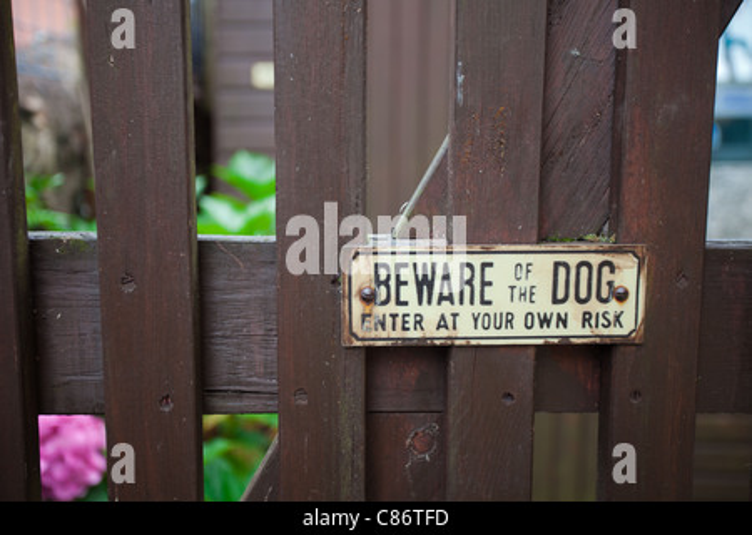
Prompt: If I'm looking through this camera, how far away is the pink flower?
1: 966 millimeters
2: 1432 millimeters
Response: 1

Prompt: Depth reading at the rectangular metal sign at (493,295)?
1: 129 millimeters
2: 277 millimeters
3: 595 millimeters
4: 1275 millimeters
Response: 3

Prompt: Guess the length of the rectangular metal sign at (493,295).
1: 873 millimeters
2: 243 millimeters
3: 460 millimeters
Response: 2

